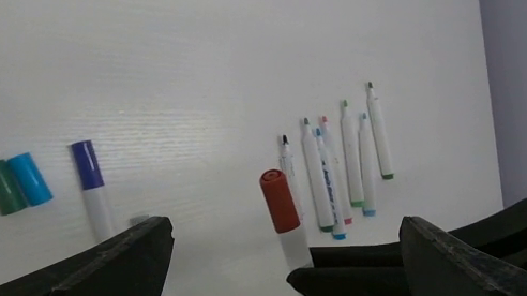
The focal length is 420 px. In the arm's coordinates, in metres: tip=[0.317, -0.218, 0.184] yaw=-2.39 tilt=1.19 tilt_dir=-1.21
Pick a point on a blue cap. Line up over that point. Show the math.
Blue cap: pixel (35, 190)
Where the gripper would land: (114, 231)
Offset right in the picture ≈ -0.049 m
Offset up in the picture ≈ 0.022 m
Picture right, in the arm's axes = (cos(yaw), sin(yaw)) = (cos(-2.39), sin(-2.39)) = (-0.731, -0.683)
Picture up, in the arm's axes = (-sin(yaw), cos(yaw)) = (0.683, -0.731)
Move = offset right × picture right + offset up × picture up = -0.049 × (-0.731, -0.683) + 0.022 × (0.683, -0.731) = (0.051, 0.017) m
New position = tip + move = (0.317, -0.218) + (0.051, 0.017) = (0.368, -0.201) m
Distance to move = √(0.051² + 0.017²) = 0.054 m
Lined up before moving (within 0.02 m)? 0.054 ≥ 0.02, so no
